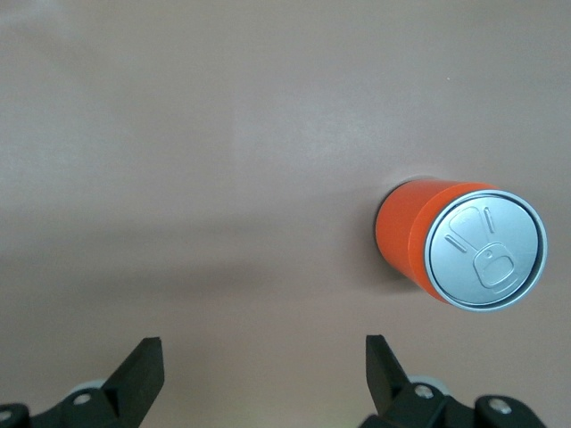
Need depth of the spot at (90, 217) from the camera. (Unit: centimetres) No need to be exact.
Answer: Approx. 64 cm
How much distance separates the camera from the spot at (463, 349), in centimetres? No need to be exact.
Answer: Approx. 69 cm
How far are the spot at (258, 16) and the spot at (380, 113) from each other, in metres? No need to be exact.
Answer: Approx. 0.27 m
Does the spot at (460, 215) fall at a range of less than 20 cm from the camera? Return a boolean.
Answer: False
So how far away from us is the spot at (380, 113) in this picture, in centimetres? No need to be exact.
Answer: Approx. 62 cm
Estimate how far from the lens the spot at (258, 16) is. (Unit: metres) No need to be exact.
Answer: Approx. 0.60 m
